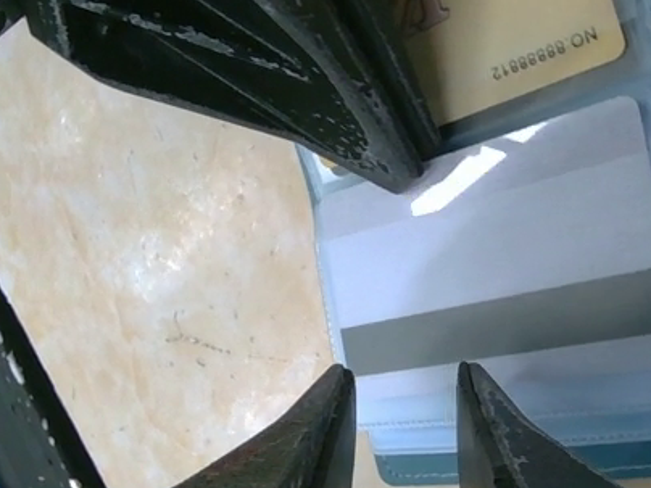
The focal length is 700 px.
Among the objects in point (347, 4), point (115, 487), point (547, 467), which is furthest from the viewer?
point (115, 487)

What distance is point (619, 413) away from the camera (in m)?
0.14

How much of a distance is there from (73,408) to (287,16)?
0.23 metres

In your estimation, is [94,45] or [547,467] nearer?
[547,467]

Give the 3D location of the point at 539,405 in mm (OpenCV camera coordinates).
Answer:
(47, 35, 147)

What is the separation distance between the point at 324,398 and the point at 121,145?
16.3 cm

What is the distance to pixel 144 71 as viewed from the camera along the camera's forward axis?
0.532 feet

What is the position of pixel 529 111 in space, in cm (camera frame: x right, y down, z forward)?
(4.5, -2.9, 15.0)

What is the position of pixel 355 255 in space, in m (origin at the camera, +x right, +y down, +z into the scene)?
(0.008, 0.003, 0.180)

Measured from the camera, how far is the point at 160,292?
0.831 ft

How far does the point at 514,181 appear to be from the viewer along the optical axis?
151 millimetres

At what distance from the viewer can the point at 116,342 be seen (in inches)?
10.85

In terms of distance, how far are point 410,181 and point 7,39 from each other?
195 millimetres

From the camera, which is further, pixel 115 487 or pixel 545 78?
pixel 115 487

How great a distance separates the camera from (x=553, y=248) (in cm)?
14.5

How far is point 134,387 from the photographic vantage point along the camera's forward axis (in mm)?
273

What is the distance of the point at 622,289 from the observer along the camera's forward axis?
0.14 metres

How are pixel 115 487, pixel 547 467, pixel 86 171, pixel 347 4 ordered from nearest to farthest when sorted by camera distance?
1. pixel 547 467
2. pixel 347 4
3. pixel 86 171
4. pixel 115 487

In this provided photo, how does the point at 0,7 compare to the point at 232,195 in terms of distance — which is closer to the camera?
the point at 0,7

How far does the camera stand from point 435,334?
0.541ft

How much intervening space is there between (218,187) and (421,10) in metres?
0.09

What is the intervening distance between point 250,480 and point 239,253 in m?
0.14

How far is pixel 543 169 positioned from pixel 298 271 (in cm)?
8.7
